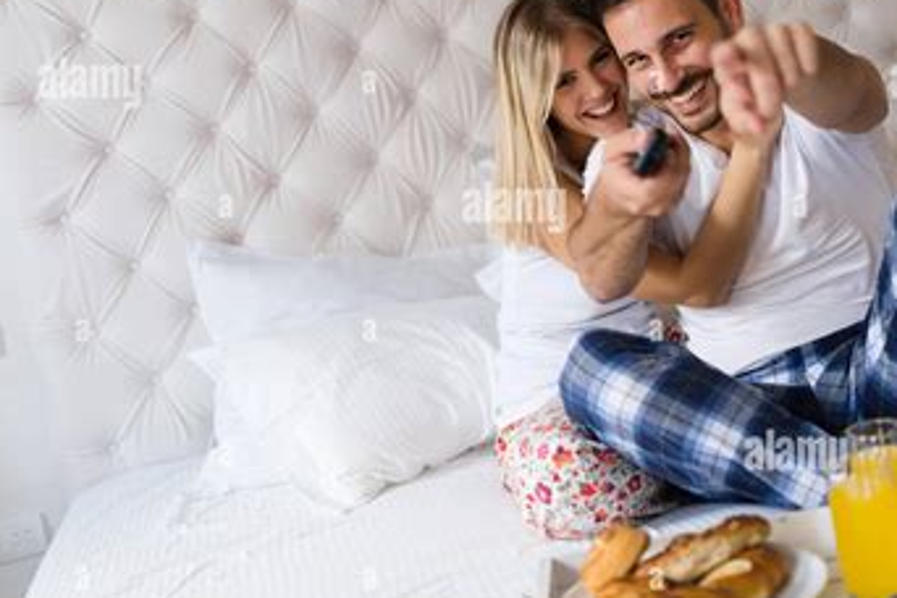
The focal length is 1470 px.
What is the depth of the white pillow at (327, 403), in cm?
180.9
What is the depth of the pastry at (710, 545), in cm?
109.8
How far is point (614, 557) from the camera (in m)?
1.12
